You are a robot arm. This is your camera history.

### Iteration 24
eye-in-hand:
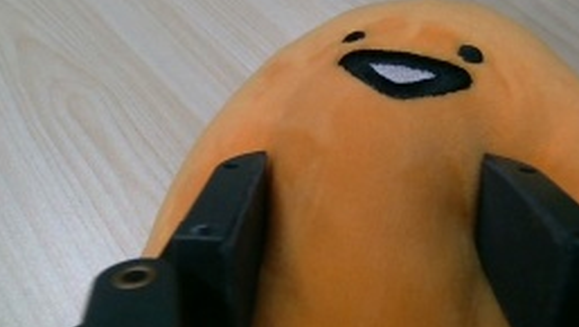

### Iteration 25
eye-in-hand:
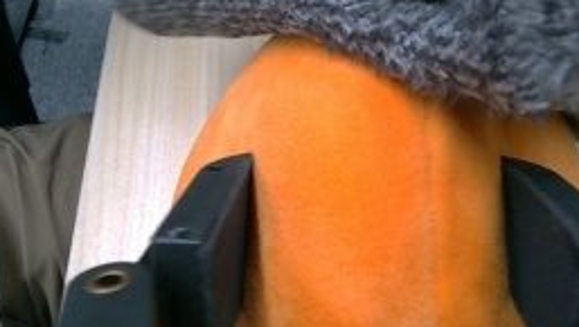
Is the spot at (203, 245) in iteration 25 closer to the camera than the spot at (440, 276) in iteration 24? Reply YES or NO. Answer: YES
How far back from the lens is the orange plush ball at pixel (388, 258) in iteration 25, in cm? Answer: 7.7 centimetres
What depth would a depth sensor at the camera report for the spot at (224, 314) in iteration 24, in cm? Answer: 7.2 centimetres
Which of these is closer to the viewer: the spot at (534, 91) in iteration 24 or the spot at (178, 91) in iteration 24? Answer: the spot at (534, 91) in iteration 24
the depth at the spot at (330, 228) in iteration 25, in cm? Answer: 8.1 centimetres
